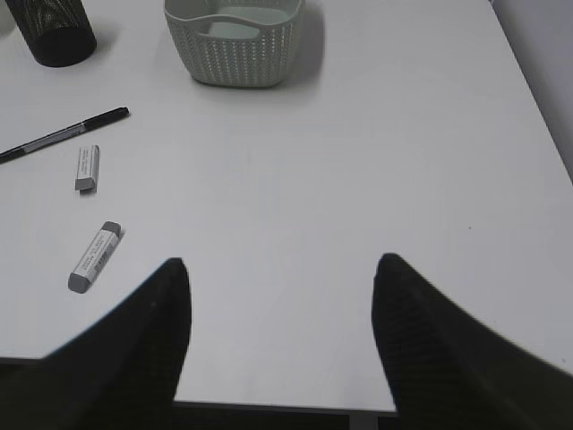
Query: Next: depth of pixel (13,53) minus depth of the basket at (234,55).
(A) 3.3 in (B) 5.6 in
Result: A
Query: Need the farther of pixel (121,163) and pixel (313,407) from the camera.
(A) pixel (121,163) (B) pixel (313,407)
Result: A
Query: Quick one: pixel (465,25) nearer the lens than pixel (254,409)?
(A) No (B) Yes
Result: A
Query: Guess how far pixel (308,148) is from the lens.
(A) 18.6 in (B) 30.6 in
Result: A
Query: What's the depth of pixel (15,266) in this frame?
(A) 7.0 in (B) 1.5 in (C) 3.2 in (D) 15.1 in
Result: D
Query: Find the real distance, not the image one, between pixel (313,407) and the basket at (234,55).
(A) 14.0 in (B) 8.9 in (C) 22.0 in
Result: A
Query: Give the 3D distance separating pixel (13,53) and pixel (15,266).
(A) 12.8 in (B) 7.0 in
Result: A
